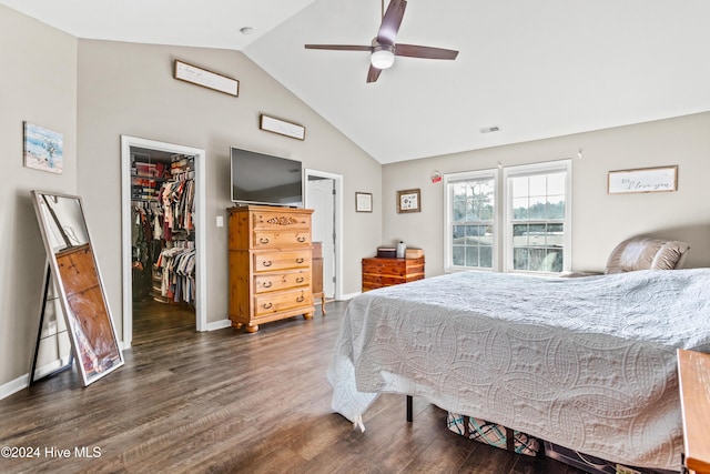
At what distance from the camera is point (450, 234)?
550 centimetres

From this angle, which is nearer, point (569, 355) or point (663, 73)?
point (569, 355)

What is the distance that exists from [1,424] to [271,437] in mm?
1588

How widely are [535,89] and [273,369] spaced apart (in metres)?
3.83

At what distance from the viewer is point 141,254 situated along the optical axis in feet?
18.1

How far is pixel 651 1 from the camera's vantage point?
104 inches

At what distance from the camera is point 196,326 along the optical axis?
3916 millimetres

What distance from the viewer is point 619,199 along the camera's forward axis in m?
4.00

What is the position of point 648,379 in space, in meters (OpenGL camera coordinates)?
(0.98, -0.48, -1.17)

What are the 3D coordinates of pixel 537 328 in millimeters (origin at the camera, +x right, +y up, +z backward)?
(752, -375, -1434)

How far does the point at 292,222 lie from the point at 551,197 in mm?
3376

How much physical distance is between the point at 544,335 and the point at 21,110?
3571 mm

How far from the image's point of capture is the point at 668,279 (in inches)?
73.0

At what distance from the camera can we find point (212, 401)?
2.29 meters

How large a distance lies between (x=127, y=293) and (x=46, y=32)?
87.6 inches

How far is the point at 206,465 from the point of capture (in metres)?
1.65

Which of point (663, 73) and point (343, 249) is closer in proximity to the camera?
point (663, 73)

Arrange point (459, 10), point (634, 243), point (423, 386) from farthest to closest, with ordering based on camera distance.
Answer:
point (634, 243), point (459, 10), point (423, 386)

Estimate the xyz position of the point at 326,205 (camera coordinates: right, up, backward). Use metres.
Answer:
(-0.45, 0.50, -5.55)

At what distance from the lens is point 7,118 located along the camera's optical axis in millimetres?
2383

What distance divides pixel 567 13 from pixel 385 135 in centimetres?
283

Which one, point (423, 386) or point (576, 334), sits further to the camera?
point (423, 386)

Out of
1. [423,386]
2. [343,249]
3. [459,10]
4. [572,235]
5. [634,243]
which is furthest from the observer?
[343,249]
